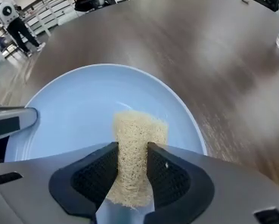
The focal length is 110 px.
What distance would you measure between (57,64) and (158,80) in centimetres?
26.0

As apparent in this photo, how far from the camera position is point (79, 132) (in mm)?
155

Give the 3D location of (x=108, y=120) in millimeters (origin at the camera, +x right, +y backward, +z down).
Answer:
(-42, -156, 13)

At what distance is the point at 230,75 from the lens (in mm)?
160

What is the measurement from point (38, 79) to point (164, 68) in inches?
11.71

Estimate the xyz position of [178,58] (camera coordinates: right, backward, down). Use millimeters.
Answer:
(74, -188, -95)

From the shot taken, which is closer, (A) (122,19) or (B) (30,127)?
(B) (30,127)

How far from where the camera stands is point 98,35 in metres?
0.256

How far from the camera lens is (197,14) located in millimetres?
253

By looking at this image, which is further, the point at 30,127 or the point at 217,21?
the point at 217,21

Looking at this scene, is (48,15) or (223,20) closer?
(223,20)

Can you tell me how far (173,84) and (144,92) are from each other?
5.3cm

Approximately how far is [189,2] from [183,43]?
12.15 inches

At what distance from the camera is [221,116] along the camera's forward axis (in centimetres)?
13.9

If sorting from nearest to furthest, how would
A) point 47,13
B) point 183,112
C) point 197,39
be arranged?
point 183,112, point 197,39, point 47,13

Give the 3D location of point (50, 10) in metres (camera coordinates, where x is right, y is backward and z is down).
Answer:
(-2.281, -1.661, -2.459)

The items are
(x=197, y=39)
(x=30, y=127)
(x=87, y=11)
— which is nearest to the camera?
(x=30, y=127)

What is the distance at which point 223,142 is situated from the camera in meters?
0.127

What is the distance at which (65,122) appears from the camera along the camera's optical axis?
0.160 metres

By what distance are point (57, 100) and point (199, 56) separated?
0.265m

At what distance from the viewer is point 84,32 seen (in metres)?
0.279

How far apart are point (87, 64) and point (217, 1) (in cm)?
60.1

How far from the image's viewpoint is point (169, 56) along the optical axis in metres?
0.193
